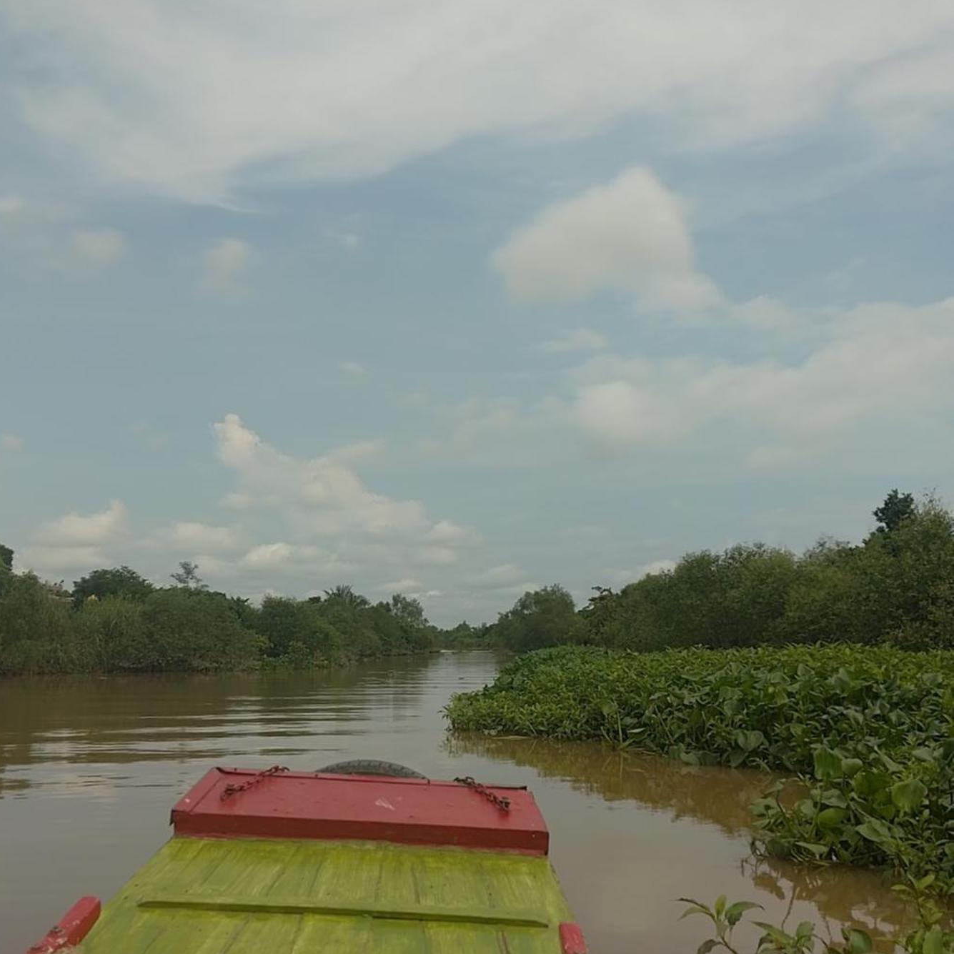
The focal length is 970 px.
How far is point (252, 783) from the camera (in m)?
5.277
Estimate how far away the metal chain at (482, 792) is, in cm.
512.9
